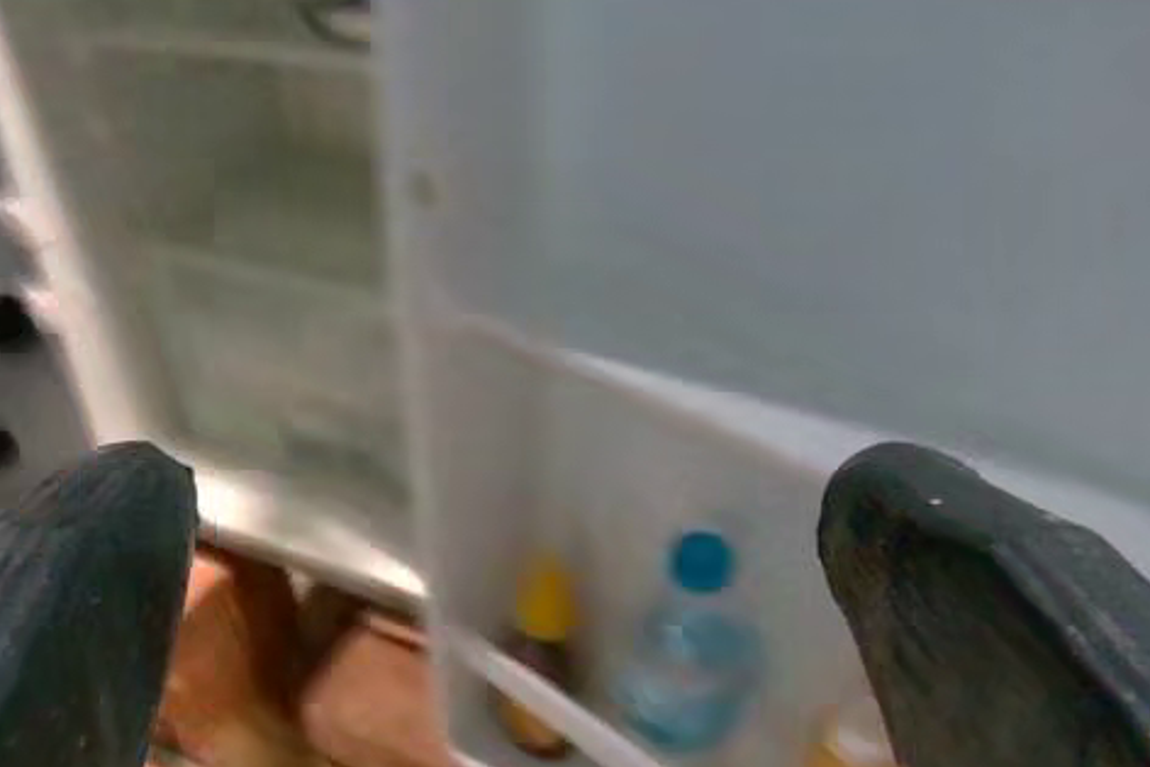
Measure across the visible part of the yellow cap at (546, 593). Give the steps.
Real size ≈ 4.8 cm
Edges: (546, 556), (546, 641)
Size in pixels = 641 − 556 = 85 px
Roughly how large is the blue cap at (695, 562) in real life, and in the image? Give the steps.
Real size ≈ 2.9 cm
Edges: (671, 562), (732, 562)
Size in pixels = 732 − 671 = 61 px
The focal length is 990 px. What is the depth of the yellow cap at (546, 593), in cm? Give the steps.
Depth = focal length × real size ÷ size in pixels = 990 × 4.8 ÷ 85 = 55.9 cm
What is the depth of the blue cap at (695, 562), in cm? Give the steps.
Depth = focal length × real size ÷ size in pixels = 990 × 2.9 ÷ 61 = 47.1 cm
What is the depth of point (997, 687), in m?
0.07
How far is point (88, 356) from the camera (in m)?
0.86
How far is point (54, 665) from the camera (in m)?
0.07
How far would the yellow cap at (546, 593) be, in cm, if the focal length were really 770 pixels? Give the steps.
Depth = focal length × real size ÷ size in pixels = 770 × 4.8 ÷ 85 = 43.5 cm
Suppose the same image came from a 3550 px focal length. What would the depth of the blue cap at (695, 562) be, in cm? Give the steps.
Depth = focal length × real size ÷ size in pixels = 3550 × 2.9 ÷ 61 = 168.8 cm
